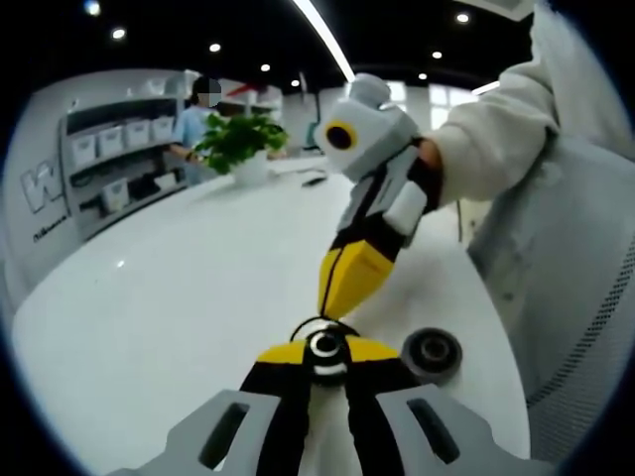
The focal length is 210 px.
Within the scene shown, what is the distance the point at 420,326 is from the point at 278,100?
199.59 inches

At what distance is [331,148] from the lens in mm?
170

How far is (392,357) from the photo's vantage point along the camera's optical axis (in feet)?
0.27

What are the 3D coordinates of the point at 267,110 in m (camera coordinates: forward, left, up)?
(3.544, 1.108, 2.680)

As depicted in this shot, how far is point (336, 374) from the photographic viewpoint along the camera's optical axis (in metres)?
0.10

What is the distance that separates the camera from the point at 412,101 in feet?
12.40

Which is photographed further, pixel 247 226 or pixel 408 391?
pixel 247 226

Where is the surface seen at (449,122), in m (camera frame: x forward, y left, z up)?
(0.165, -0.134, 0.127)

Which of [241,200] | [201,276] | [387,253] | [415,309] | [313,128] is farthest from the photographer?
[313,128]

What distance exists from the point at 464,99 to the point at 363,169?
5712 mm

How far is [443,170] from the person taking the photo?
15.3 centimetres

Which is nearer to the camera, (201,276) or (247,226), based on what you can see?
(201,276)

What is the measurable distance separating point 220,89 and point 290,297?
4016 mm

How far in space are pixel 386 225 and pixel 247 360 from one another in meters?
0.13

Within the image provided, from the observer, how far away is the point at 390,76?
11.909 ft

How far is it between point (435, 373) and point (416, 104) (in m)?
5.38

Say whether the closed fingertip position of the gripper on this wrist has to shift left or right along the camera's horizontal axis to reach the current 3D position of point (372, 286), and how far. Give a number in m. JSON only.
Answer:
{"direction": "right", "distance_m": 0.025}

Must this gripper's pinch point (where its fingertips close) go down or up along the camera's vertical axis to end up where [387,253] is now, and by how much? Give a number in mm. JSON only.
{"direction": "up", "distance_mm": 53}

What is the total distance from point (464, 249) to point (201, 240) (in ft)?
1.37

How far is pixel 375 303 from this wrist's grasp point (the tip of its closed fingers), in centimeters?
7.5

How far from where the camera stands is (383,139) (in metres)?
0.14

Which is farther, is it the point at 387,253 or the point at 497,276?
the point at 497,276

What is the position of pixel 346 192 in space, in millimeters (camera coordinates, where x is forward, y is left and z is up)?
(514, -61, 126)

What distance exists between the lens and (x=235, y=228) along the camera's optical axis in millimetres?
363

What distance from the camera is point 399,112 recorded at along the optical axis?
0.14m

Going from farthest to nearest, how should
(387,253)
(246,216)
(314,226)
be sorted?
1. (246,216)
2. (314,226)
3. (387,253)

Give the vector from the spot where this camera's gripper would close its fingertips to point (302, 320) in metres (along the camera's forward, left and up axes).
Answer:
(0.050, 0.020, -0.005)
